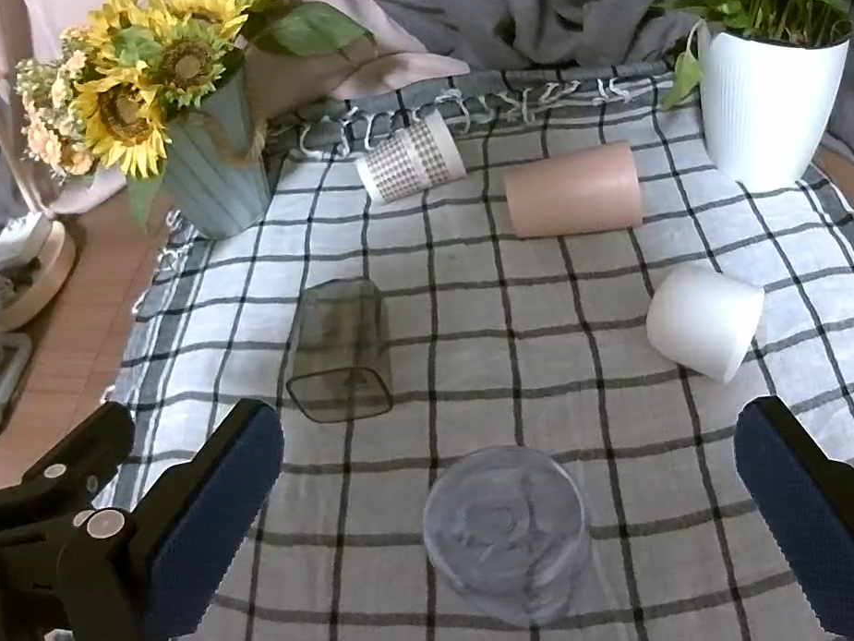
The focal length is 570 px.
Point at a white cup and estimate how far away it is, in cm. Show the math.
Pixel: (702, 313)
Edge pixels: (684, 366), (720, 274)
Span in the image = √((720 − 684)² + (366 − 274)²) = 99 px
Real span ≈ 6.4 cm
Distance from the camera = focal length × real span / span in the image = 570 × 6.4 / 99 = 36.8 cm
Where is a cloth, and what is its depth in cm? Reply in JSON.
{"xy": [332, 634], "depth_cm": 26.7}
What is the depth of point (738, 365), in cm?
34.1
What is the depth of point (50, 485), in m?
0.096
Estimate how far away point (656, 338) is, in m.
0.367
